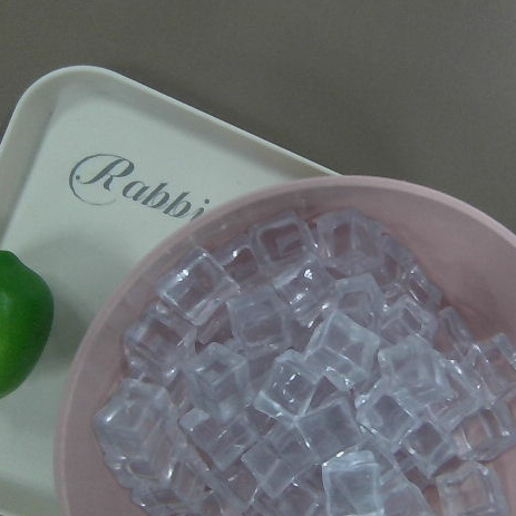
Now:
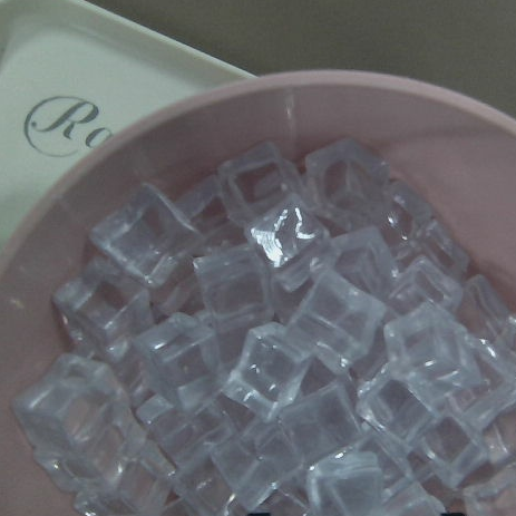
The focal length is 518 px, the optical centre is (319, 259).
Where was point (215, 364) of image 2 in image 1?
[245, 384]
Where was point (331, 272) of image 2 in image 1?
[338, 312]
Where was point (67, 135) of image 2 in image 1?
[106, 187]
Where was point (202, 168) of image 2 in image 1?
[237, 231]
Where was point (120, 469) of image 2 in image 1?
[171, 468]
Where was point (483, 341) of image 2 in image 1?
[452, 361]
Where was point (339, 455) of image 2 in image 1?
[341, 453]
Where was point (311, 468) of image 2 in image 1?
[324, 464]
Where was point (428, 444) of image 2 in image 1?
[410, 443]
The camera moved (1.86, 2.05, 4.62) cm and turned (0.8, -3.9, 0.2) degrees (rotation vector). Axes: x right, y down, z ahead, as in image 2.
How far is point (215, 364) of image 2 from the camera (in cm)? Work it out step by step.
In image 1: (245, 384)
Lens distortion: small
Without the rotation = (245, 384) rotated by (-0.8, 3.9, -0.2) degrees = (281, 391)
Shift in x = 281 - 215 = 66 px
Pixels from centre = 281 - 319 = -38 px
Depth = (focal length * move right - pixels from centre * move ahead) / shift = (518 * 1.86 - (-38) * 4.62) / 66 = (963.48 - (-175.56)) / 66 = 1139.04 / 66 = 17.3 cm
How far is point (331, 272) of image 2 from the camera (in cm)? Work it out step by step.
In image 1: (338, 312)
Lens distortion: small
Without the rotation = (338, 312) rotated by (-0.8, 3.9, -0.2) degrees = (374, 319)
Shift in y = 319 - 272 = 47 px
Pixels from centre = 319 - 259 = 60 px
Depth = (focal length * move down - pixels from centre * move ahead) / shift = (518 * 2.05 - 60 * 4.62) / 47 = (1061.9 - 277.2) / 47 = 784.7 / 47 = 16.7 cm
